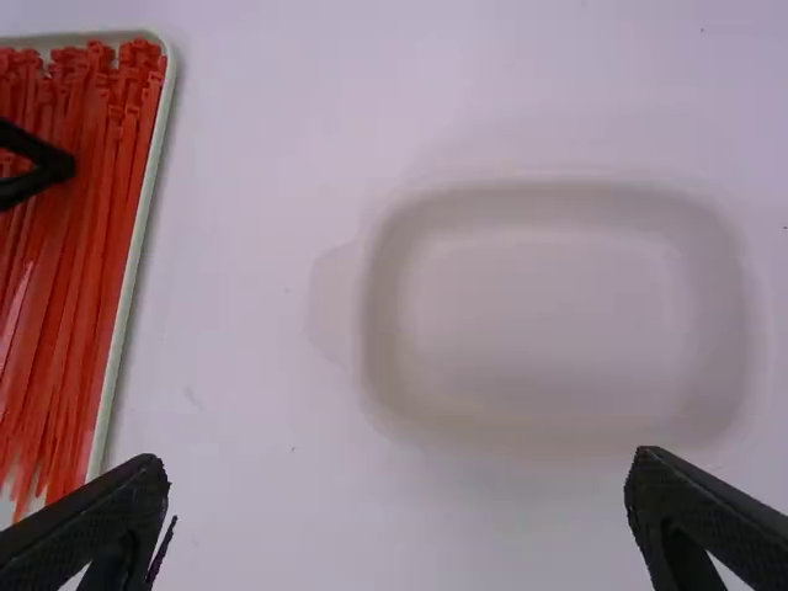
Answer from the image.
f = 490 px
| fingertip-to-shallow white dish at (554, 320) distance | 196 mm |
